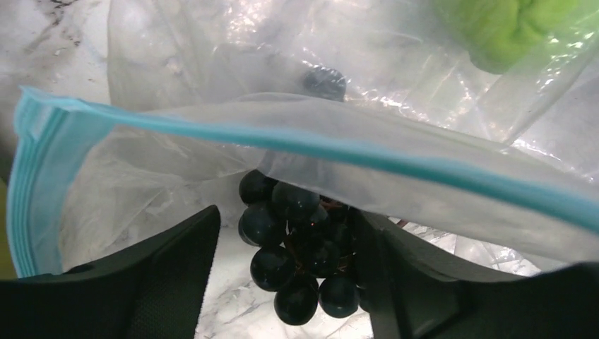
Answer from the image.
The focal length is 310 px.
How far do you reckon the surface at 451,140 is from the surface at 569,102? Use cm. Somewhere around 6.4 centimetres.
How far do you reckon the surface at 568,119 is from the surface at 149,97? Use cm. Somewhere around 21.1 centimetres.
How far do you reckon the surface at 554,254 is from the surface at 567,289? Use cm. Somewhere around 19.5 centimetres.
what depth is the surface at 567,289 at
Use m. It's 0.036 metres away.
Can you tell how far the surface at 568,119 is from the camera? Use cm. Close to 15.9 centimetres.
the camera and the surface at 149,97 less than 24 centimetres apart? yes
